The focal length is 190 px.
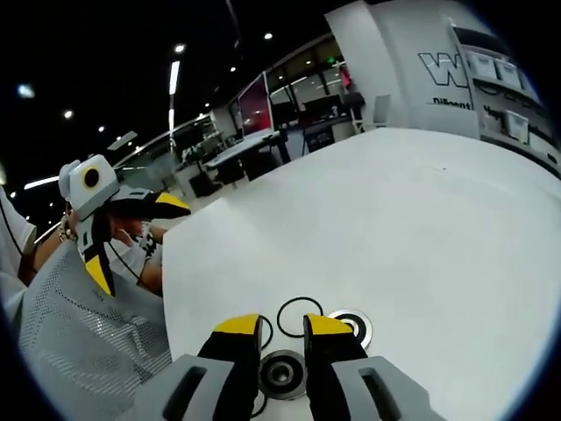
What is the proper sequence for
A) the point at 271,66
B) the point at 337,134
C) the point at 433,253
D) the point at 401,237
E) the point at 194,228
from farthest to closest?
the point at 271,66
the point at 337,134
the point at 194,228
the point at 401,237
the point at 433,253

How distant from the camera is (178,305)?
210 mm

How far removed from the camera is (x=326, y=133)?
6.530 feet

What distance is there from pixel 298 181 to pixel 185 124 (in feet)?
16.80

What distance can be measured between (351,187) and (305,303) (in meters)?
0.26

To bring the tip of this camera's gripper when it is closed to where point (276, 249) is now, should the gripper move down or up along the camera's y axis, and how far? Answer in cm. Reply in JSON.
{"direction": "up", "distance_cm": 2.6}

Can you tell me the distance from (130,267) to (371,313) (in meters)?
0.65

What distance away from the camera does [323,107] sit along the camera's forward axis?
2390 millimetres

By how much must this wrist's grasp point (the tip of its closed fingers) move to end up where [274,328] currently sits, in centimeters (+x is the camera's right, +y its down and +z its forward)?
(-1.2, 3.7, 3.0)

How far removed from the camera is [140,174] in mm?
3799

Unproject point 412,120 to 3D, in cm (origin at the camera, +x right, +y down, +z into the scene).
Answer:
(148.1, -117.8, 149.5)

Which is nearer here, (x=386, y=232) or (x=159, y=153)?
(x=386, y=232)

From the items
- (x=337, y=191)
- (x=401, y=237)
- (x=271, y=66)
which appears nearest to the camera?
(x=401, y=237)

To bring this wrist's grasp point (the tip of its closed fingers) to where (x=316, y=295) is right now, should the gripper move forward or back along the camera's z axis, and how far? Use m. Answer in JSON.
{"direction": "forward", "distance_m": 0.049}

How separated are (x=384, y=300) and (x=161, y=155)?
542.0 cm

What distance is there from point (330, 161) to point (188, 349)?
0.56 meters

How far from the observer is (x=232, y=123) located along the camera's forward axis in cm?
441.6

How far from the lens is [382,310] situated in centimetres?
13.4

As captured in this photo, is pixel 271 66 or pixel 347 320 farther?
pixel 271 66

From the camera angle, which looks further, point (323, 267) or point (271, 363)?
point (323, 267)

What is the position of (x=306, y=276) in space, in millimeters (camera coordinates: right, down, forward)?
(26, 59, 199)

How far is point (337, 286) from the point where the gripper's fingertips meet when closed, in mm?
72

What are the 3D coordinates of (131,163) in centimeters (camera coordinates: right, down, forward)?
(-419.3, -166.3, 368.2)

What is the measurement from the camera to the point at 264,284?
20.7 centimetres

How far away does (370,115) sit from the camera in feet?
6.27

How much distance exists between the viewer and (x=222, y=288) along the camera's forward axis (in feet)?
0.72

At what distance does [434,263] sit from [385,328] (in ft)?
0.31
